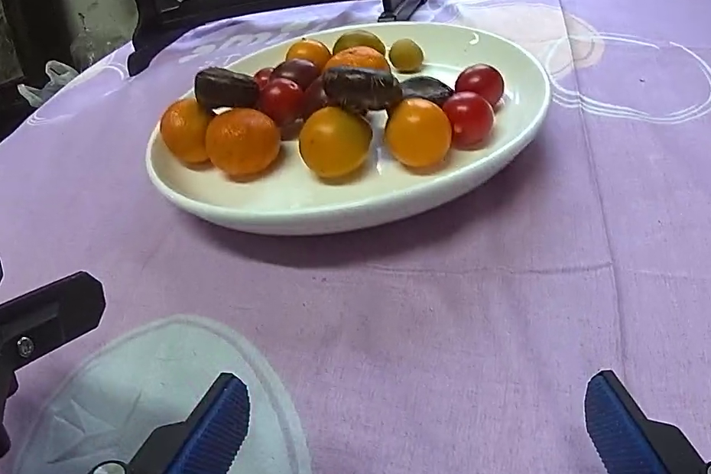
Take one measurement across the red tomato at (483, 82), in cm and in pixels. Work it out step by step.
True span: about 2.9 cm
Edge pixels: (460, 73), (503, 90)
Apparent span = sqrt((503 - 460)^2 + (90 - 73)^2) = 46 px
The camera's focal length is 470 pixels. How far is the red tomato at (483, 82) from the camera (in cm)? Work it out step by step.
Depth = focal length * true span / apparent span = 470 * 2.9 / 46 = 29.6 cm
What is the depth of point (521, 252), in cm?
21.2
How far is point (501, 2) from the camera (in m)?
0.44
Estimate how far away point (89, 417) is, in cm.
16.6
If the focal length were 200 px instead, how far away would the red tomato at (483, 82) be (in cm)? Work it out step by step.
Depth = focal length * true span / apparent span = 200 * 2.9 / 46 = 12.6 cm
